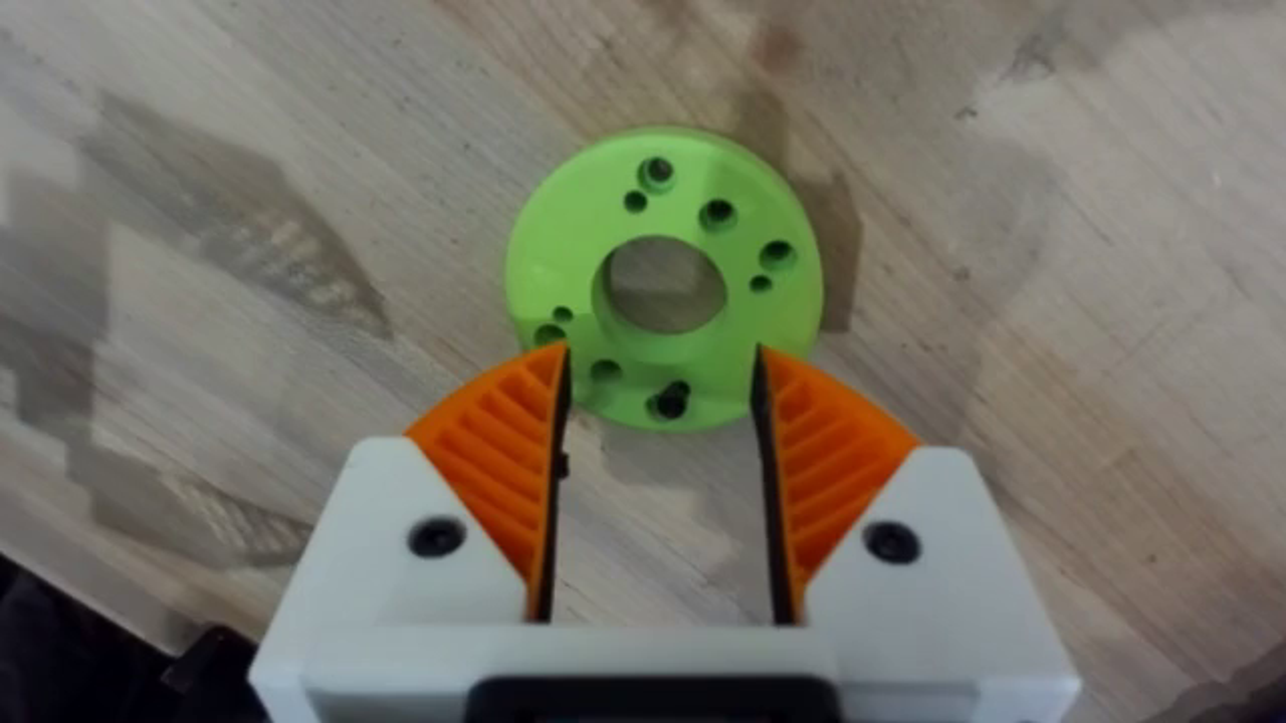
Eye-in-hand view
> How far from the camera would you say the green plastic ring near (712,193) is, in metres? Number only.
0.188
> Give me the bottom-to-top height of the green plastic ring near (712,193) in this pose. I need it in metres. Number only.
0.029
